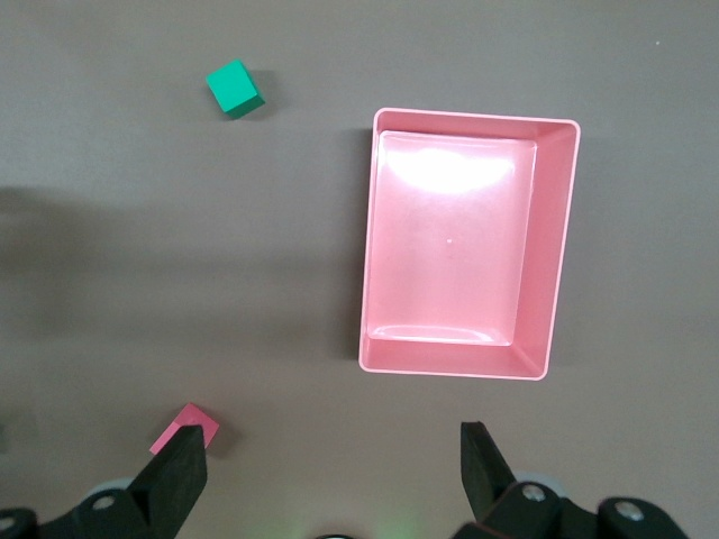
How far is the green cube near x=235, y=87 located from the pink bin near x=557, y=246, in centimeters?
45.0 cm.
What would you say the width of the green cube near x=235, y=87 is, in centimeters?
5.2 cm.
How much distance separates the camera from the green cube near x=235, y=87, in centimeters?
54.1 cm.
